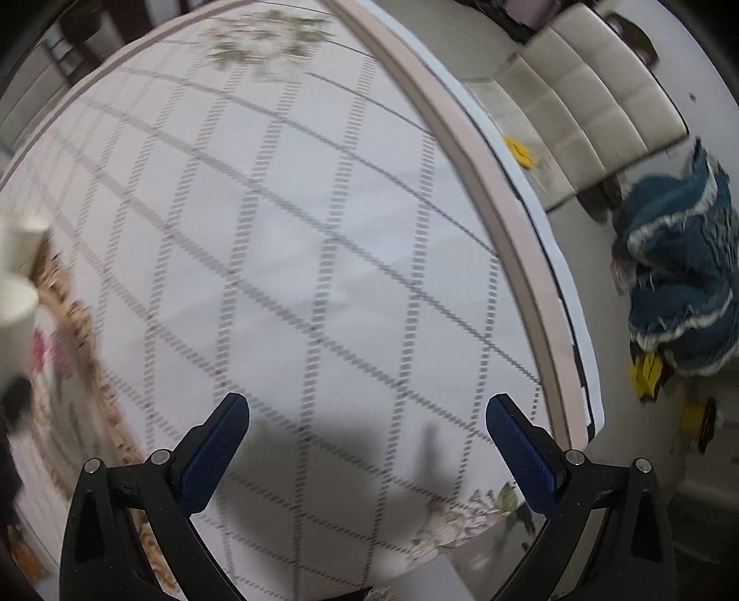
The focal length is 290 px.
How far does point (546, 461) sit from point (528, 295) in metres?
0.16

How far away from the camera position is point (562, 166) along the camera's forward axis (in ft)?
1.81

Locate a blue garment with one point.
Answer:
[679, 278]

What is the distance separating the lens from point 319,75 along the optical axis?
0.18 m

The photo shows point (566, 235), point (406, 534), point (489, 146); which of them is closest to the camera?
point (406, 534)

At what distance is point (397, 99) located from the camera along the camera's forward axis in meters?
0.18

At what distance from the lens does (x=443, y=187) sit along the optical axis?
18.6 cm

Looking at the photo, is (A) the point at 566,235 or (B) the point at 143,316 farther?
(A) the point at 566,235

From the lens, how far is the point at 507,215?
0.631 feet

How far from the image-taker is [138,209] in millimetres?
152

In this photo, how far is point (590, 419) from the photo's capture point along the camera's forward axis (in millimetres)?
201

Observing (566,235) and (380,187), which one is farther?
(566,235)

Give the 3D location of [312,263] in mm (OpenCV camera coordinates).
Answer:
(-33, -31, 171)

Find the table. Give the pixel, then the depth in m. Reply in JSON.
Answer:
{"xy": [324, 231], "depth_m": 0.172}

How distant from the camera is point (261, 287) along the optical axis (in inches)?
6.50

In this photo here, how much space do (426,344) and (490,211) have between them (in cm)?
11.2

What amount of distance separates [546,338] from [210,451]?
23.0cm

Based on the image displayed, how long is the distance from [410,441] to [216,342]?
0.14m

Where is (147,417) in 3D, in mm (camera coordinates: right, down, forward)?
(-156, 74, 148)

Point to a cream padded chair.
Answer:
(601, 102)
